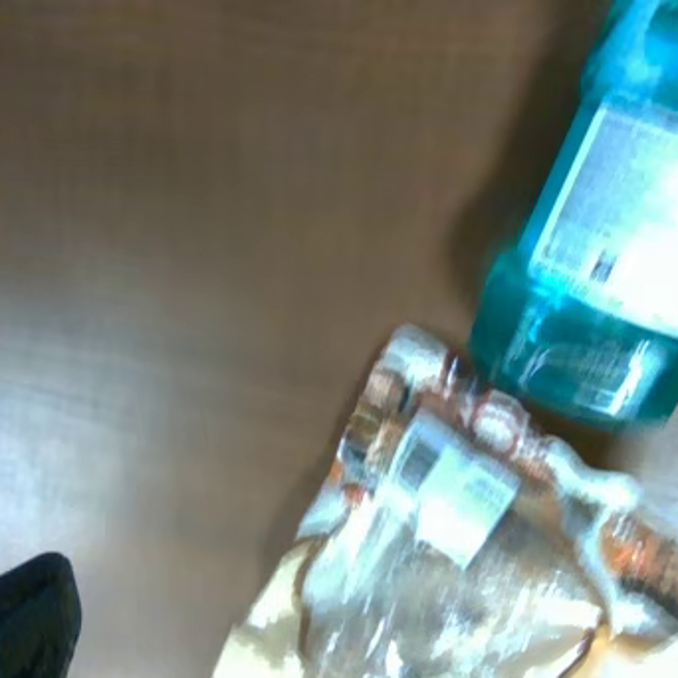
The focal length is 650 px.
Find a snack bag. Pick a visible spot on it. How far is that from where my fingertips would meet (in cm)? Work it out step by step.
Where the fingertips would meet: pixel (383, 591), depth: about 9.5 cm
Snack bag: pixel (480, 564), depth: about 25.2 cm
Ahead = object depth - fingertip depth = 25.2 - 9.5 = 15.7 cm
Right of the fingertips: about 3.8 cm
Down from the fingertips: about 4.7 cm
Straight-line distance = sqrt(ahead^2 + right^2 + down^2) = sqrt(15.7^2 + 3.8^2 + 4.7^2) = 16.8 cm
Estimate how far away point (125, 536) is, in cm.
32.6
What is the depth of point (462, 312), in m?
0.257
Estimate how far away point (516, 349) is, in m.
0.218
